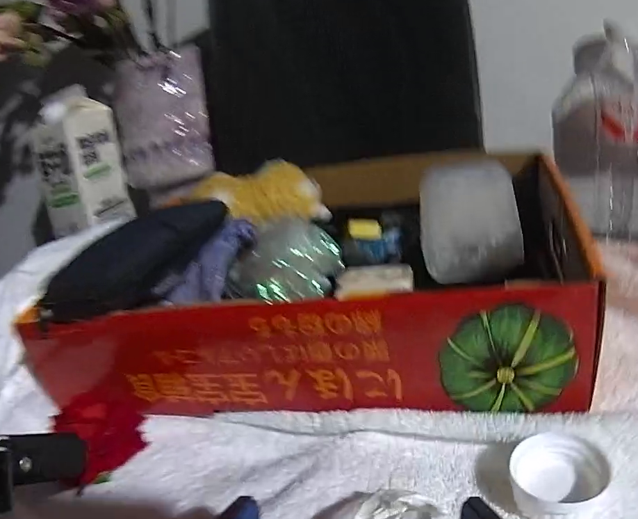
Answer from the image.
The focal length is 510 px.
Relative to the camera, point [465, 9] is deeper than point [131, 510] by 17.7 cm.
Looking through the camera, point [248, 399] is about 24.5 cm away.
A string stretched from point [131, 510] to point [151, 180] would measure 39.8 cm.
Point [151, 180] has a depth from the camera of 53.8 cm.
